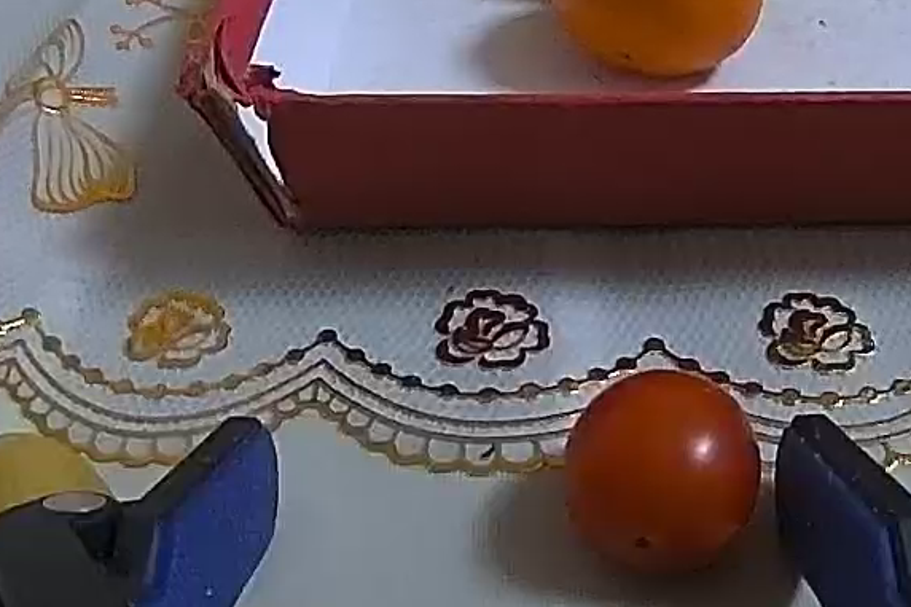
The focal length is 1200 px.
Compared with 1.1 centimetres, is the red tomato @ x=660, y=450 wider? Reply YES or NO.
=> YES
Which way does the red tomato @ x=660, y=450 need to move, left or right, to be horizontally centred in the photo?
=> left
